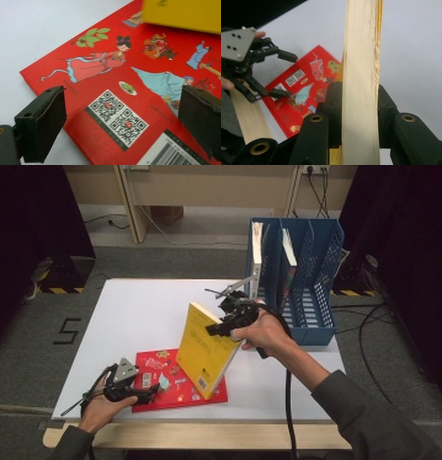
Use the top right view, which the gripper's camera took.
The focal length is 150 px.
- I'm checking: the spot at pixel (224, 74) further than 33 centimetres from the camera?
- no
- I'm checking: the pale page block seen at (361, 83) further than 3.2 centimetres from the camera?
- yes
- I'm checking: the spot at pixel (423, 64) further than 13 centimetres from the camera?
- yes
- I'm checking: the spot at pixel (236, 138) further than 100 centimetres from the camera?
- no
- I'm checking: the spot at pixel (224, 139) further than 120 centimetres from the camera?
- no
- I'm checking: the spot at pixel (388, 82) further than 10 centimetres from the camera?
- yes
